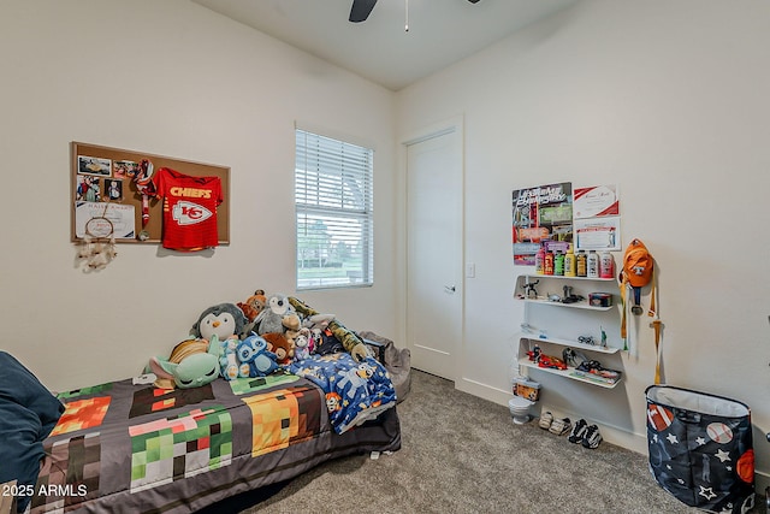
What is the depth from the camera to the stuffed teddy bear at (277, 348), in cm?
235.0
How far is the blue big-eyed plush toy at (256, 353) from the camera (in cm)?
220.3
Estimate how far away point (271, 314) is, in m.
2.473
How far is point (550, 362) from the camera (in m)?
2.494
